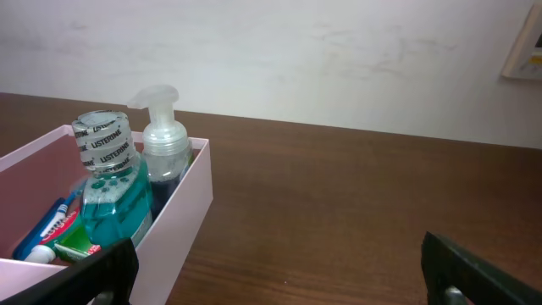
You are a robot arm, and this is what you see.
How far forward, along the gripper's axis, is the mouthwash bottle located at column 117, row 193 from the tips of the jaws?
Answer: ~7.3 centimetres
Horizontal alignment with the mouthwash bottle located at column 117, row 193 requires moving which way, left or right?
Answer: Left
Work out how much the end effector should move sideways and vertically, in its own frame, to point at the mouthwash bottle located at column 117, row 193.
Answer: 9.6 centimetres left, 2.5 centimetres down
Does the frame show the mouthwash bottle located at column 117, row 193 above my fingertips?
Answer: Yes
